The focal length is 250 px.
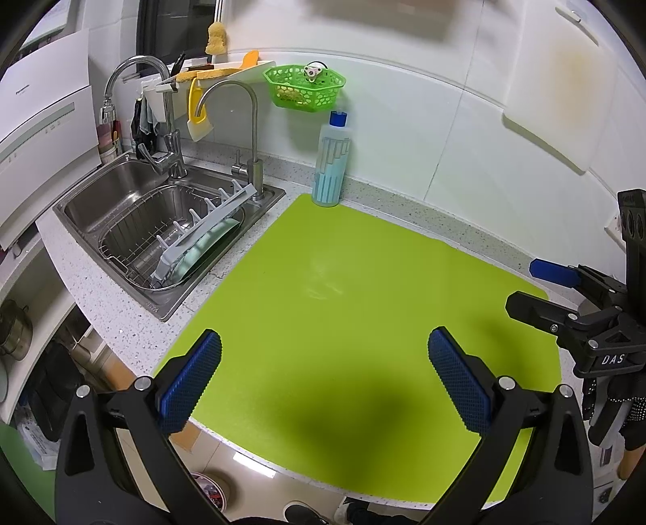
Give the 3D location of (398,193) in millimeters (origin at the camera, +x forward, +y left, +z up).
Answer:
(521, -168, 151)

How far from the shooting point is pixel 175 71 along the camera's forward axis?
1.341 feet

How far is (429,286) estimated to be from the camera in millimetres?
426

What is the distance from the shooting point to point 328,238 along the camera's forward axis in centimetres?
47.6

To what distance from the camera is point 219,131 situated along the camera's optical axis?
587 millimetres

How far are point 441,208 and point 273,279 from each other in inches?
15.43

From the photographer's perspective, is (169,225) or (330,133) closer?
(330,133)

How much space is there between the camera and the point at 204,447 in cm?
74.2

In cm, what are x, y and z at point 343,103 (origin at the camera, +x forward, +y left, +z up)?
(43.6, -4.3, 32.3)

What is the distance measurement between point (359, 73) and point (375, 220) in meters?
0.321

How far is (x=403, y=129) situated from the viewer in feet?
1.404

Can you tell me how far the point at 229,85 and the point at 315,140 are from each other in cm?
24.0

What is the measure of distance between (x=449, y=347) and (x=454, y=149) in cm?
46.2

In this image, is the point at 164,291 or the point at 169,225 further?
the point at 169,225

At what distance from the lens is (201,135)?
0.410 metres

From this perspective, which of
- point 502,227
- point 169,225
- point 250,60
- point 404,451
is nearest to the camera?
point 404,451

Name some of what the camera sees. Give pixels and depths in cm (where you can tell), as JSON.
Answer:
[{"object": "green mat", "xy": [363, 283], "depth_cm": 41.3}, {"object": "green basket", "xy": [303, 87]}, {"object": "bottle", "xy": [332, 162], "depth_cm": 46.7}, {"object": "sink", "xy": [121, 194], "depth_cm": 69.9}, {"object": "wire rack", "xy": [133, 246]}]

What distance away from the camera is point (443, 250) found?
500mm
